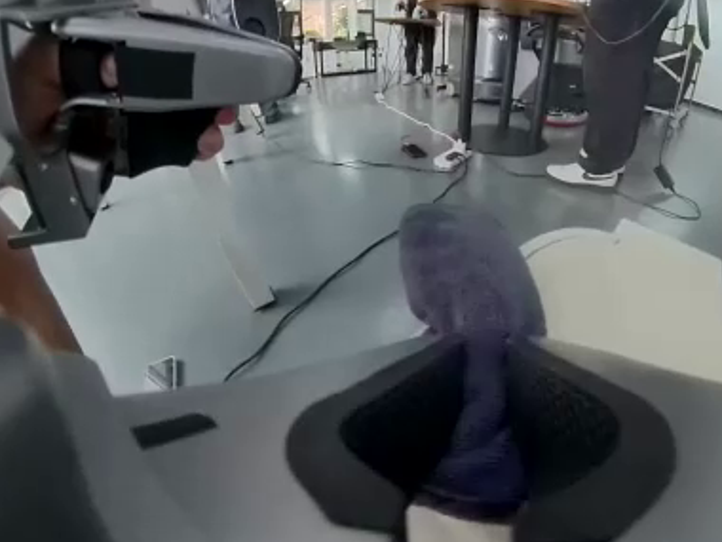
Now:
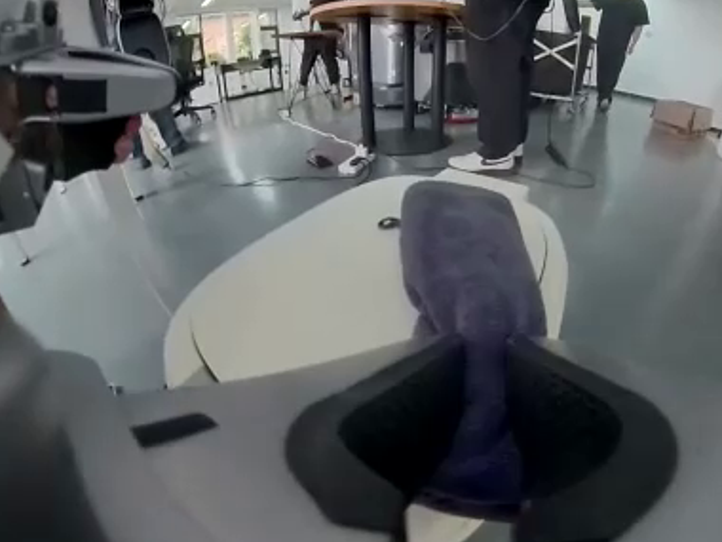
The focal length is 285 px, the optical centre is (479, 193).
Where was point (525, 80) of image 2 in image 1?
[644, 92]
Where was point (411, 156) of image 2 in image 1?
[502, 157]
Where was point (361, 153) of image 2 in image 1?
[459, 148]
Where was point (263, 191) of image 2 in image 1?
[352, 173]
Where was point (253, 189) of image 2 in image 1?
[343, 170]
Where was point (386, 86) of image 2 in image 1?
[481, 80]
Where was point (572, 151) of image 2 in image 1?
[674, 173]
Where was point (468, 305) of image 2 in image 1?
on the gripper
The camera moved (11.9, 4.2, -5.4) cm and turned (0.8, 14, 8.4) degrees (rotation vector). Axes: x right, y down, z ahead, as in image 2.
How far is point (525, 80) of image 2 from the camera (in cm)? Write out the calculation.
Same point in image 1: (644, 92)
Lens distortion: too large to triangulate
Depth ≈ 117.4 cm
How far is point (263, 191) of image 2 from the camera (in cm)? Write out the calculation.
Same point in image 1: (352, 173)
Lens distortion: too large to triangulate
Depth ≈ 107.0 cm
